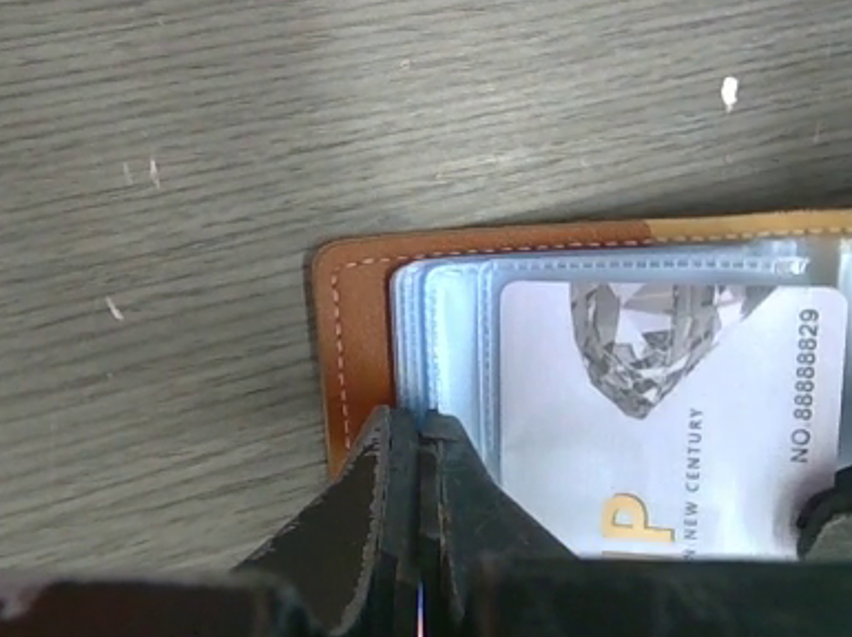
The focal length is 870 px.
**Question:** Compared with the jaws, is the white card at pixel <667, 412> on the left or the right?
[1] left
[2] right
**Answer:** 2

